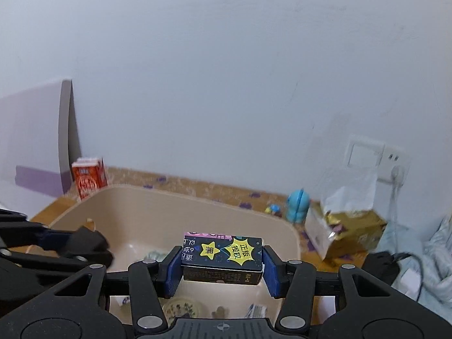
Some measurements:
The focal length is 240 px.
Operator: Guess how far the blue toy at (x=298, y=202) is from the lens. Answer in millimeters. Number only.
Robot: 457
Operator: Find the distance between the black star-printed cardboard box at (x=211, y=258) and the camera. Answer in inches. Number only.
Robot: 4.9
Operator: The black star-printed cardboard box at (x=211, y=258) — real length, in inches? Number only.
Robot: 1.7
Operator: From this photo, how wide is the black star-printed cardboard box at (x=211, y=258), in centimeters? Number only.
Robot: 2.7
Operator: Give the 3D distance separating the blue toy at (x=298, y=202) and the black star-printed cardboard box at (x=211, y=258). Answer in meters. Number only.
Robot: 0.367
